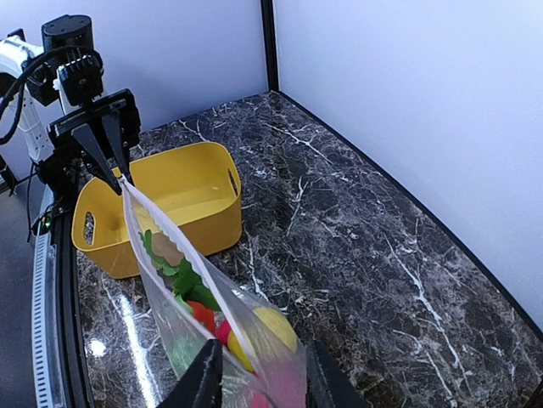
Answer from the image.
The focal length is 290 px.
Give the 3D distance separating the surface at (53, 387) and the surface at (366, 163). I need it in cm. About 80.3 centimetres
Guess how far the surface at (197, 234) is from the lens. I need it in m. About 0.453 metres
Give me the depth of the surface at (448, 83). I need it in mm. About 410 millimetres
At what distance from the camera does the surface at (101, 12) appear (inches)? About 24.2 inches
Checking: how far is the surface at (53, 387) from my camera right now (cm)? About 33.9 centimetres
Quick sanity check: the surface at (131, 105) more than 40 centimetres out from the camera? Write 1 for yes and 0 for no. 0
